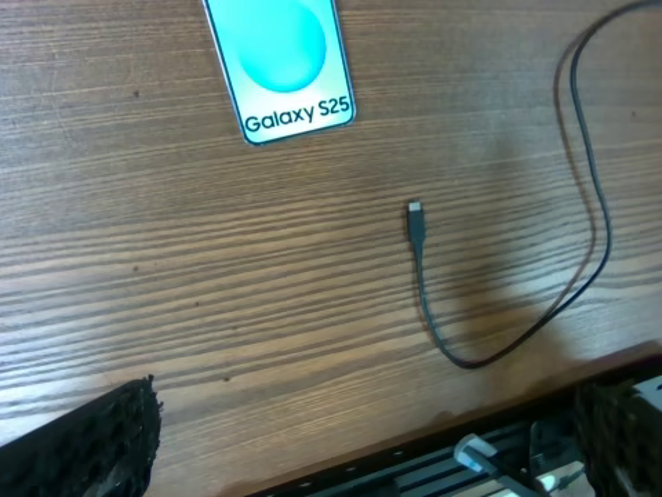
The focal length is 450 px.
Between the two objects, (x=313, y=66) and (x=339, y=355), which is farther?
(x=339, y=355)

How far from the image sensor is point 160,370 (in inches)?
12.24

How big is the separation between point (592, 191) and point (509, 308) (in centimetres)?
11.9

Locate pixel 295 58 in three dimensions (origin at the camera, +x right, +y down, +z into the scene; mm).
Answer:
(-20, -109, 260)

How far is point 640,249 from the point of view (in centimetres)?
38.0

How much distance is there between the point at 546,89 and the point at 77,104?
0.30m

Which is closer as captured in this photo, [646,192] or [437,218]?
[437,218]

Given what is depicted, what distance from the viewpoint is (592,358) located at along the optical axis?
40.9 centimetres

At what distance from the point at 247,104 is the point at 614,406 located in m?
0.24

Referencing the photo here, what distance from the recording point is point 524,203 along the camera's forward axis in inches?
13.26

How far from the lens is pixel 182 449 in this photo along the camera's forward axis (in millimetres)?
333

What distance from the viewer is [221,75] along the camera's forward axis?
263 millimetres

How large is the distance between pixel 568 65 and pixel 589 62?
19mm

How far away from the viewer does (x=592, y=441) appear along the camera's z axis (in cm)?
8.9

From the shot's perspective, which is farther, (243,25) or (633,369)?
(633,369)

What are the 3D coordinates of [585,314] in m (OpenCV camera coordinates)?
(0.234, 0.060, 0.388)

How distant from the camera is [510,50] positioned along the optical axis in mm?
296

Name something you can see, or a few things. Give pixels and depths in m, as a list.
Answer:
- phone (279, 62): 0.260 m
